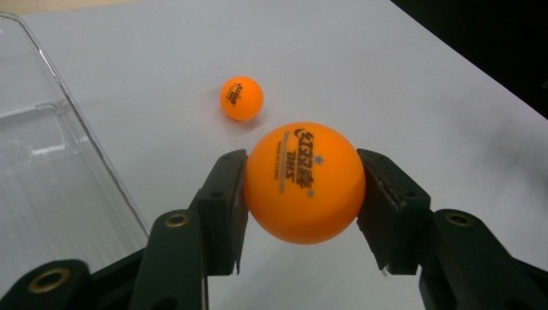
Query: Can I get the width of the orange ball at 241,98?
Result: That'd be about 3.8 cm.
